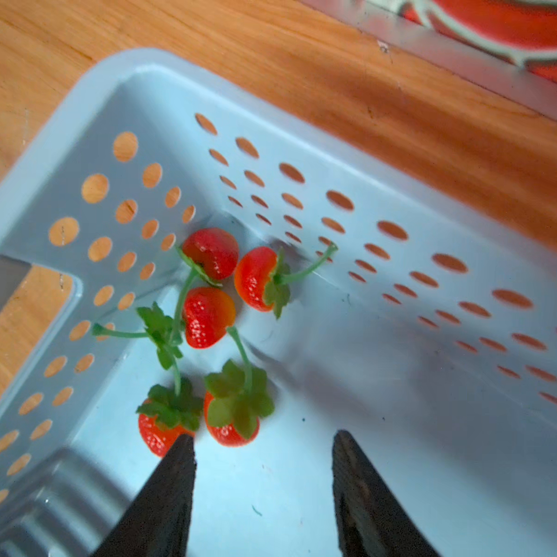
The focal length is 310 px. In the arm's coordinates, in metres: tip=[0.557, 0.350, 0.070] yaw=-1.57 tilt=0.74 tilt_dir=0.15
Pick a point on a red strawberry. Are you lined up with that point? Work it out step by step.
Red strawberry: at (210, 312)
Going straight down, the gripper lands at: (279, 423)
Error right in the picture ≈ -0.028 m
Error up in the picture ≈ 0.043 m
Picture right, in the arm's axes = (cos(yaw), sin(yaw)) = (cos(-1.57), sin(-1.57)) = (0.001, -1.000)
Picture up, in the arm's axes = (-sin(yaw), cos(yaw)) = (1.000, 0.001)
Move = error right · picture right + error up · picture up = -0.028 · (0.001, -1.000) + 0.043 · (1.000, 0.001) = (0.043, 0.028) m
Goal = tip + move = (0.557, 0.350) + (0.043, 0.028) = (0.600, 0.378) m
Length of the move = √(0.043² + 0.028²) = 0.051 m
Lined up (within 0.02 m)? 0.051 ≥ 0.02, so no
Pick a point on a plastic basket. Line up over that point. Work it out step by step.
Plastic basket: at (520, 391)
Going straight down, the gripper lands at: (279, 423)
Error right in the picture ≈ 0.092 m
Error up in the picture ≈ 0.015 m
Picture right, in the arm's axes = (cos(yaw), sin(yaw)) = (cos(-1.57), sin(-1.57)) = (0.001, -1.000)
Picture up, in the arm's axes = (-sin(yaw), cos(yaw)) = (1.000, 0.001)
Move = error right · picture right + error up · picture up = 0.092 · (0.001, -1.000) + 0.015 · (1.000, 0.001) = (0.015, -0.092) m
Goal = tip + move = (0.557, 0.350) + (0.015, -0.092) = (0.572, 0.258) m
Length of the move = √(0.015² + (-0.092)²) = 0.093 m
Lined up before the move (within 0.02 m)? 0.093 ≥ 0.02, so no
